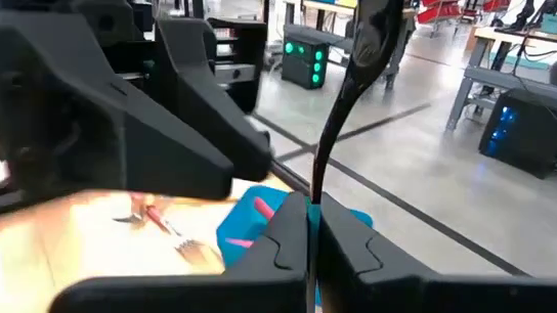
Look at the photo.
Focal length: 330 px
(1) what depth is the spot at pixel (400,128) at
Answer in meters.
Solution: The spot at pixel (400,128) sits about 2.9 m away.
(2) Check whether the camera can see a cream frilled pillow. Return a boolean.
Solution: false
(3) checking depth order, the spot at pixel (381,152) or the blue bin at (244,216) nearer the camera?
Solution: Pretty sure it's the blue bin at (244,216).
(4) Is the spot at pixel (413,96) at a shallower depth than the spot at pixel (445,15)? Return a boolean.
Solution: true
